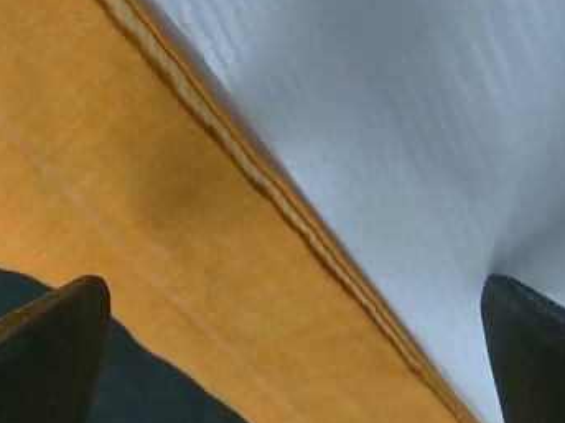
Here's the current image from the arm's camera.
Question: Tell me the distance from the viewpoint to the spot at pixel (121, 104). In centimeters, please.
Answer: 14.5 centimeters

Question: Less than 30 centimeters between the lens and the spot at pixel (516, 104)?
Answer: yes

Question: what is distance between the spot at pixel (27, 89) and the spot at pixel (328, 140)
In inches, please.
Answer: 2.8 inches

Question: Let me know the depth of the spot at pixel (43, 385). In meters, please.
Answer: 0.113 meters

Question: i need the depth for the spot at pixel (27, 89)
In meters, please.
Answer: 0.152 meters

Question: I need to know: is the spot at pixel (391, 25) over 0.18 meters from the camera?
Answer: no

